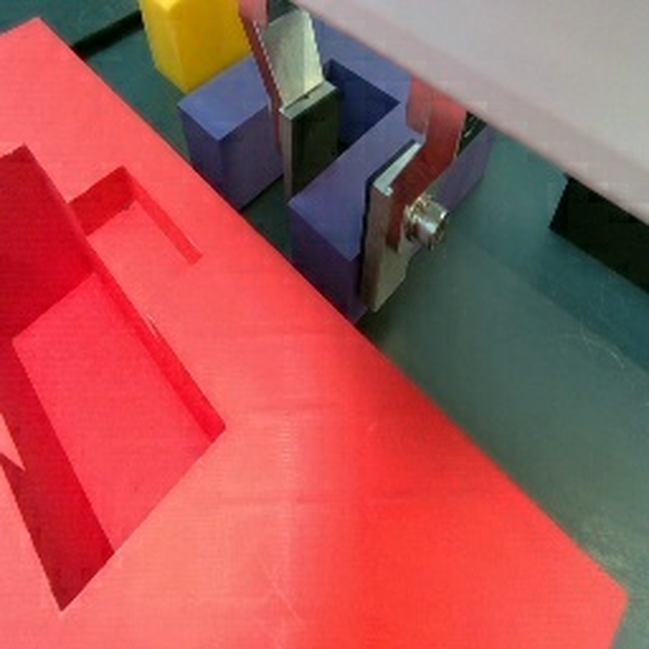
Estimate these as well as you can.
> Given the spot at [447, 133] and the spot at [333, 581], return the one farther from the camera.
The spot at [447, 133] is farther.
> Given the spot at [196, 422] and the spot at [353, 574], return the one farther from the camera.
The spot at [196, 422] is farther.
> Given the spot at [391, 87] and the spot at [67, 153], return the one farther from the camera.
The spot at [391, 87] is farther.
